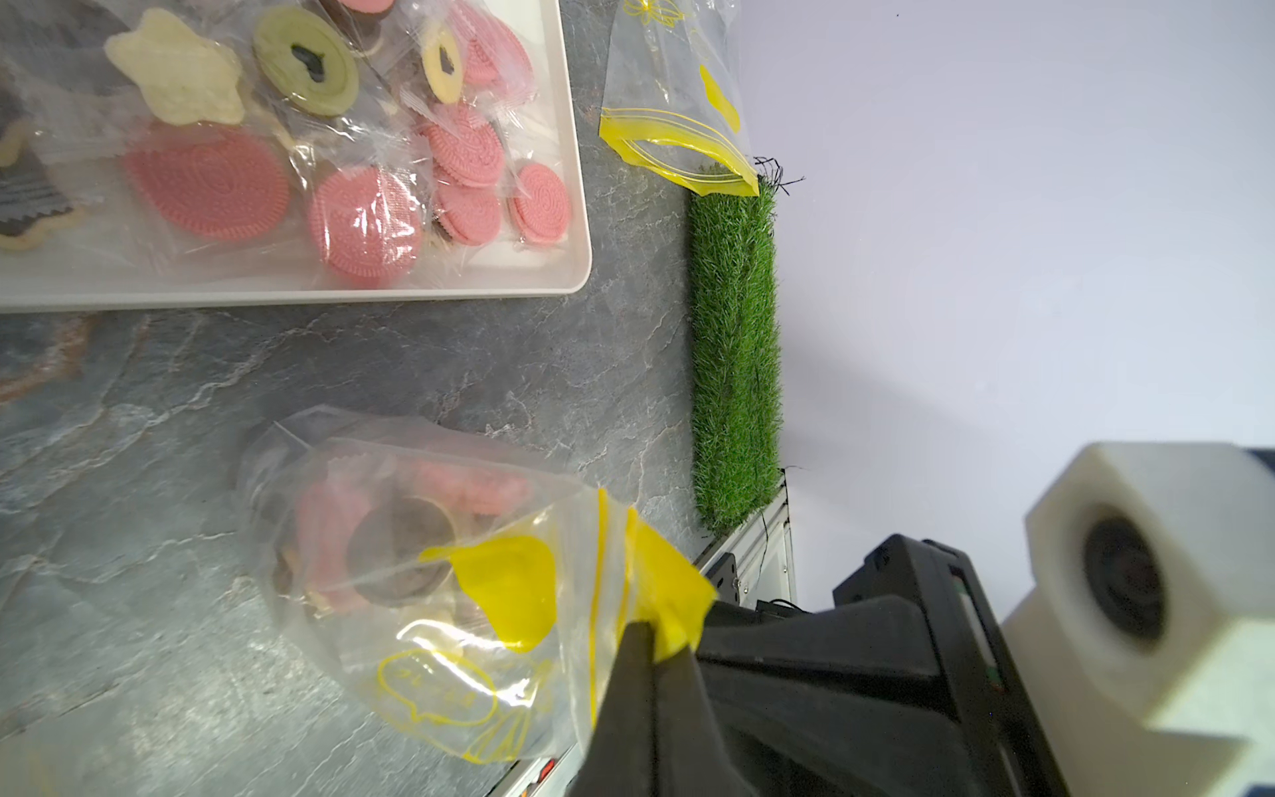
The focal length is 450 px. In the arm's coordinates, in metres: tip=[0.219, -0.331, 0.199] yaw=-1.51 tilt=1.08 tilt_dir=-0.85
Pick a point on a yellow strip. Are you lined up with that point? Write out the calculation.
Yellow strip: at (604, 521)
Spot straight below the gripper: (302, 544)
Gap right in the picture ≈ -0.004 m
Gap up in the picture ≈ 0.024 m
Picture right, in the arm's axes = (cos(yaw), sin(yaw)) = (cos(-1.51), sin(-1.51)) = (0.061, -0.998)
Picture up, in the arm's axes = (-sin(yaw), cos(yaw)) = (0.998, 0.061)
Move = gap right · picture right + gap up · picture up = -0.004 · (0.061, -0.998) + 0.024 · (0.998, 0.061) = (0.024, 0.005) m
Goal = tip + move = (0.219, -0.331) + (0.024, 0.005) = (0.243, -0.326) m
Distance to move = √(0.024² + 0.005²) = 0.025 m
Lined up (within 0.02 m)? 0.025 ≥ 0.02, so no
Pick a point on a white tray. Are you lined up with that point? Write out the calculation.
White tray: at (524, 275)
Spot straight below the gripper: (302, 544)
Gap right in the picture ≈ 0.105 m
Gap up in the picture ≈ 0.140 m
Picture right, in the arm's axes = (cos(yaw), sin(yaw)) = (cos(-1.51), sin(-1.51)) = (0.061, -0.998)
Picture up, in the arm's axes = (-sin(yaw), cos(yaw)) = (0.998, 0.061)
Move = gap right · picture right + gap up · picture up = 0.105 · (0.061, -0.998) + 0.140 · (0.998, 0.061) = (0.146, -0.096) m
Goal = tip + move = (0.219, -0.331) + (0.146, -0.096) = (0.365, -0.427) m
Distance to move = √(0.146² + (-0.096)²) = 0.175 m
Lined up (within 0.02 m)? 0.175 ≥ 0.02, so no
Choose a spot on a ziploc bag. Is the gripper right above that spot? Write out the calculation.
Ziploc bag: at (670, 125)
Spot straight below the gripper: (302, 544)
Gap right in the picture ≈ 0.211 m
Gap up in the picture ≈ 0.279 m
Picture right, in the arm's axes = (cos(yaw), sin(yaw)) = (cos(-1.51), sin(-1.51)) = (0.061, -0.998)
Picture up, in the arm's axes = (-sin(yaw), cos(yaw)) = (0.998, 0.061)
Move = gap right · picture right + gap up · picture up = 0.211 · (0.061, -0.998) + 0.279 · (0.998, 0.061) = (0.291, -0.194) m
Goal = tip + move = (0.219, -0.331) + (0.291, -0.194) = (0.510, -0.525) m
Distance to move = √(0.291² + (-0.194)²) = 0.350 m
Lined up (within 0.02 m)? 0.350 ≥ 0.02, so no
